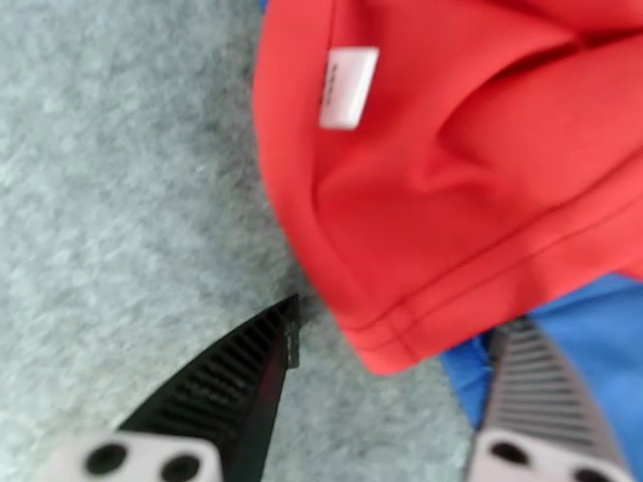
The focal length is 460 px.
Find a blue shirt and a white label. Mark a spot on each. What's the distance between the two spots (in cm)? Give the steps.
Blue shirt: pixel (603, 312), depth: about 11.4 cm
White label: pixel (349, 87), depth: about 10.4 cm
Offset in the image plane: about 8.3 cm
Depth offset = 11.4 - 10.4 = 1.0 cm
Distance = sqrt(offset in the image plane^2 + depth offset^2) = sqrt(8.3^2 + 1.0^2) = 8.4 cm
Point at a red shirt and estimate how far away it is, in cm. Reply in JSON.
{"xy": [452, 150], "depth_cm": 10.7}
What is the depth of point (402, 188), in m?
0.109
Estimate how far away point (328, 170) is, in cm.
11.3
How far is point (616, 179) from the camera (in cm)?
9.6
